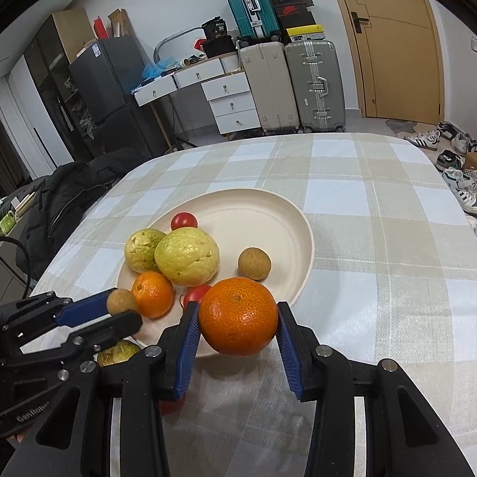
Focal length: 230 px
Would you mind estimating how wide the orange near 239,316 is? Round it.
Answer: 0.04 m.
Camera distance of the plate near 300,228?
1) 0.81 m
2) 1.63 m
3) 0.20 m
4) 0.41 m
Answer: 3
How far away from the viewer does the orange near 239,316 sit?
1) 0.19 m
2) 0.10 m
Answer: 2
